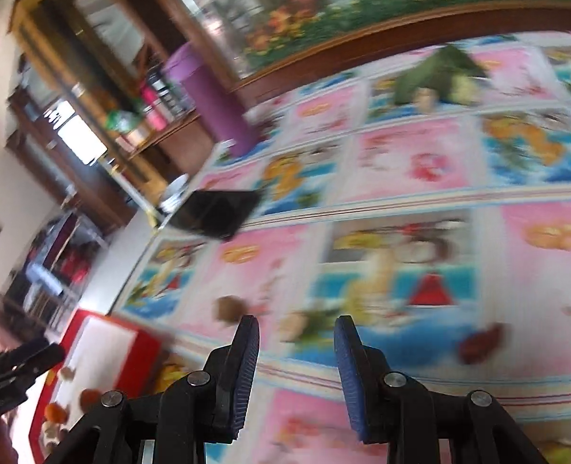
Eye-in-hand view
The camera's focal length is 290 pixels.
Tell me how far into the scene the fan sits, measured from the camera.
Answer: fan not visible
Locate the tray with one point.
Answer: (105, 350)
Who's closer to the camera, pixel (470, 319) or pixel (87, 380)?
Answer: pixel (470, 319)
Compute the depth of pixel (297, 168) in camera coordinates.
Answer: roughly 361 millimetres
